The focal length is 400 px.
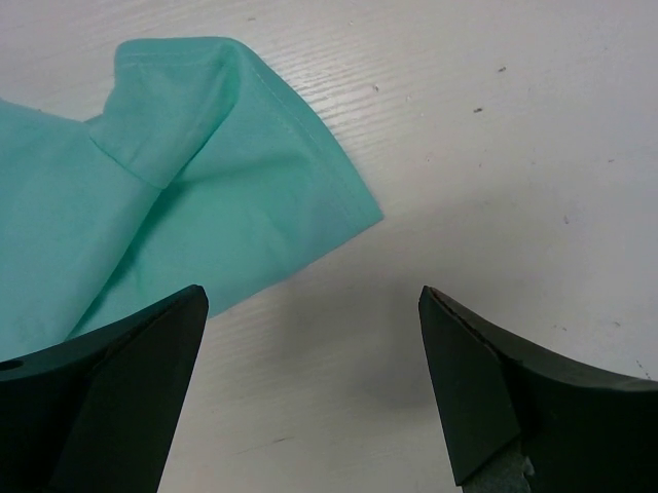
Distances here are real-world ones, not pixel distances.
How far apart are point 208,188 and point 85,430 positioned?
14.6 cm

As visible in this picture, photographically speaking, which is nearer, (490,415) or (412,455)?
(490,415)

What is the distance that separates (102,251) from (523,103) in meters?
0.228

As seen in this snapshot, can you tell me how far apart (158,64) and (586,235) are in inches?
9.21

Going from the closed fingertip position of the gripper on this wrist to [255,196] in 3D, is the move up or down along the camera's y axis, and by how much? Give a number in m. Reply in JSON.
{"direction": "up", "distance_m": 0.045}

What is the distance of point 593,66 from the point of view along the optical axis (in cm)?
19.5

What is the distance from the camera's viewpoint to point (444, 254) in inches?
8.31

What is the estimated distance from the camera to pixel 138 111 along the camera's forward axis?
0.652 ft

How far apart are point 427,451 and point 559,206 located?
154 mm

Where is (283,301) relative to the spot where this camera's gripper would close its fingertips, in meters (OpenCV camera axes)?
(-0.018, 0.010, 0.066)

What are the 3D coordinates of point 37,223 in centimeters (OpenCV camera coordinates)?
(-15.2, -1.5, 20.8)

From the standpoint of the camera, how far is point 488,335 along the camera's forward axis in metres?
0.098

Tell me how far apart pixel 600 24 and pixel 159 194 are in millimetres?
231

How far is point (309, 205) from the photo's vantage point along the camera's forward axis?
207 mm

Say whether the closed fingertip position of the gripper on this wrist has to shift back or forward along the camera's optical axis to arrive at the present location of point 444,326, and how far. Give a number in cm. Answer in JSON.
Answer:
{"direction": "back", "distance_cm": 2.8}

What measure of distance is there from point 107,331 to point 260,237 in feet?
0.381

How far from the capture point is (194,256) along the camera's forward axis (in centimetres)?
21.1

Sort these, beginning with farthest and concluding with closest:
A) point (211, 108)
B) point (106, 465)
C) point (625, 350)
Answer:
point (625, 350)
point (211, 108)
point (106, 465)

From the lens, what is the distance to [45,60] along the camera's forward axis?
0.195 metres

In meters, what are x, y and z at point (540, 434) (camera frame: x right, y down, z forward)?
(0.036, 0.031, 0.067)

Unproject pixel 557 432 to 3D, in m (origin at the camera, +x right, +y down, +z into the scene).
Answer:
(0.036, 0.028, 0.062)

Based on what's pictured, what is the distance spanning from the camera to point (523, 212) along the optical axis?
20.7cm

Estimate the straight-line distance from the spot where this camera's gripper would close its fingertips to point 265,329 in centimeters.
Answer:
7.9

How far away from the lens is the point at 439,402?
0.416 ft

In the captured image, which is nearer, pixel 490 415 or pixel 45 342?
pixel 490 415

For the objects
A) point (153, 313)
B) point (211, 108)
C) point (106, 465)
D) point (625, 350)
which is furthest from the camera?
point (625, 350)

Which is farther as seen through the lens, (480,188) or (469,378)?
(480,188)
